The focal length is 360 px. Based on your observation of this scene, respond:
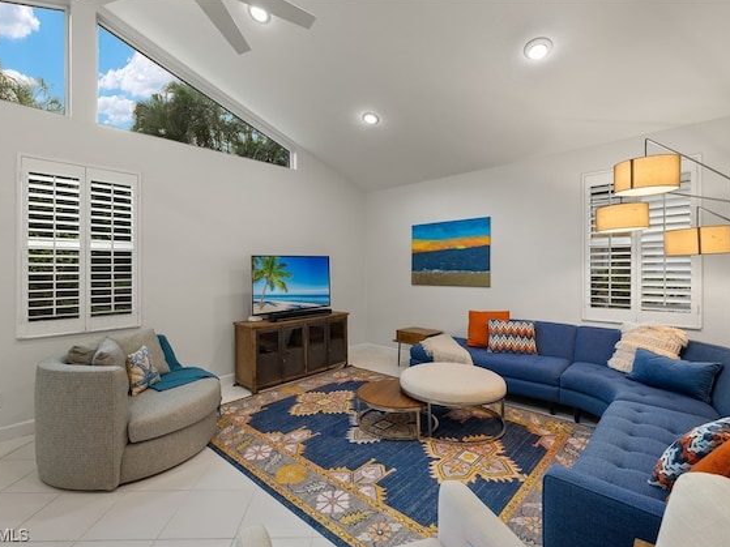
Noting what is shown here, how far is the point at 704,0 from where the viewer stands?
7.74 feet

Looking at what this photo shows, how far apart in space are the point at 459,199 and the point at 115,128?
13.1 ft

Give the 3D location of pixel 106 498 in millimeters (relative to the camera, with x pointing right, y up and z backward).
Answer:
(-1530, -1327, -2118)

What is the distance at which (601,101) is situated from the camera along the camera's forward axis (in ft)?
10.8

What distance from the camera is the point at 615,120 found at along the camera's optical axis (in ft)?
11.4

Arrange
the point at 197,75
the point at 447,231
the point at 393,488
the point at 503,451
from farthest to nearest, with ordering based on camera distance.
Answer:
1. the point at 447,231
2. the point at 197,75
3. the point at 503,451
4. the point at 393,488

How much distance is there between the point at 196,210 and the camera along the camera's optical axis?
4012 mm

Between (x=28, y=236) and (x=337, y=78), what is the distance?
3054 millimetres

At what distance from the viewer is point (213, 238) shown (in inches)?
164

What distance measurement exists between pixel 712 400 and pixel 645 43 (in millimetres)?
2566

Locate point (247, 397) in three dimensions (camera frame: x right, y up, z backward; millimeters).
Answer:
(-1230, -1294, -3775)

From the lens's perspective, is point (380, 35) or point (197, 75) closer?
point (380, 35)

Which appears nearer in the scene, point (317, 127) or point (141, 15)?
point (141, 15)

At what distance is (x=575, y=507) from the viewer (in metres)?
1.40

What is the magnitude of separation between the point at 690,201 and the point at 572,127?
1.23 metres

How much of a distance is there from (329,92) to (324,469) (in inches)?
137

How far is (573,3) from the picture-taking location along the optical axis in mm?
2498

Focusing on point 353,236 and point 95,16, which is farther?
point 353,236

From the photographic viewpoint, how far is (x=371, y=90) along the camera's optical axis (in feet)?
12.0

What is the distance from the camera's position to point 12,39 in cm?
296

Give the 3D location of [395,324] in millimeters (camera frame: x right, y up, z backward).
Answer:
(461, -791, -5683)

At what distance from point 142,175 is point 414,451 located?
3584 millimetres

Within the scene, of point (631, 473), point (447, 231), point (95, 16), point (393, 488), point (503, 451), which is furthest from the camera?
point (447, 231)
